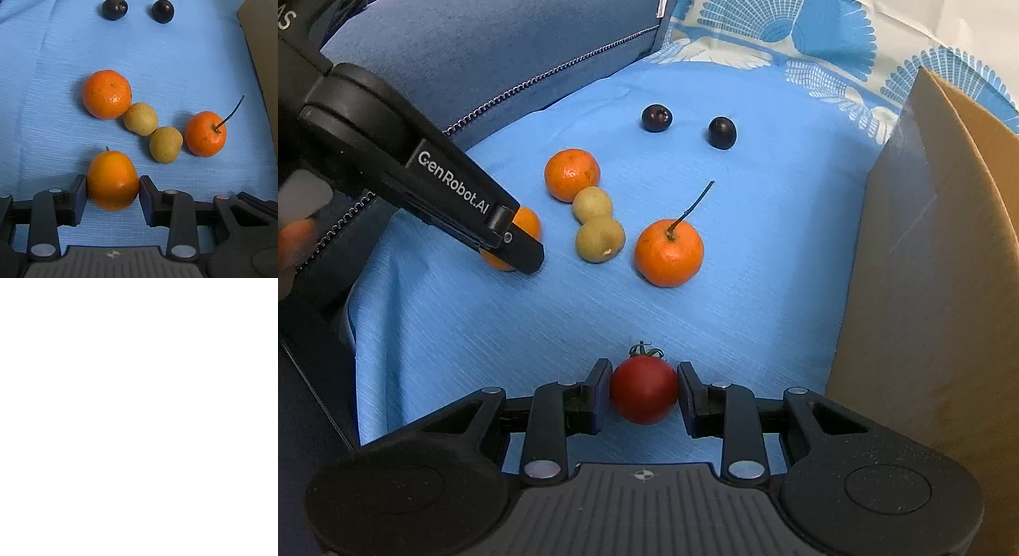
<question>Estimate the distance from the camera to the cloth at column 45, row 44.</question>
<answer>approx. 19.4 cm</answer>
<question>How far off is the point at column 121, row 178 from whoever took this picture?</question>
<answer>approx. 14.0 cm</answer>
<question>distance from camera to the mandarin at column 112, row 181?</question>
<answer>approx. 13.8 cm</answer>
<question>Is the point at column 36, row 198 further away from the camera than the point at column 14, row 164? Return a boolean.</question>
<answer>false</answer>
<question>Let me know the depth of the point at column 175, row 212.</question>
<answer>approx. 8.8 cm</answer>
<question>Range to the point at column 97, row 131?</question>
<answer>approx. 18.8 cm</answer>
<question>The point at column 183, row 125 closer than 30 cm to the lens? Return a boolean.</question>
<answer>true</answer>
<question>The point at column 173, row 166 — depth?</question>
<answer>approx. 20.1 cm</answer>
